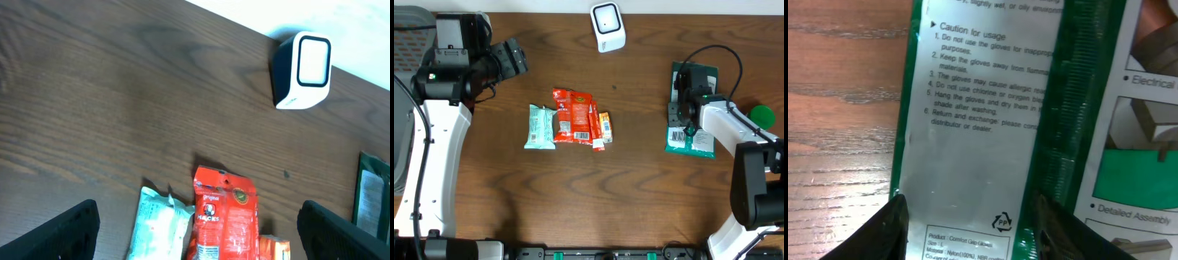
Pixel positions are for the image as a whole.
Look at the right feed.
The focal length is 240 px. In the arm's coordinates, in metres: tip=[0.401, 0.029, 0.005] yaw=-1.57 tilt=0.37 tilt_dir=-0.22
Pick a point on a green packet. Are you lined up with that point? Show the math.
Green packet: at (973, 141)
Spot straight below the gripper: (963, 212)
Offset right in the image ~ 0.004 m
Offset up in the image ~ 0.028 m
Image right, in the arm's axes = (cos(yaw), sin(yaw)) = (cos(-1.57), sin(-1.57)) = (0.001, -1.000)
Image up, in the arm's axes = (-sin(yaw), cos(yaw)) = (1.000, 0.001)
Move = offset right * image right + offset up * image up = 0.004 * (0.001, -1.000) + 0.028 * (1.000, 0.001) = (0.028, -0.004) m
Goal = tip + move = (0.401, 0.029) + (0.028, -0.004) = (0.429, 0.025) m
Length of the move = sqrt(0.028**2 + (-0.004)**2) = 0.028 m
Lined up (within 0.02 m)? 0.028 >= 0.02, so no
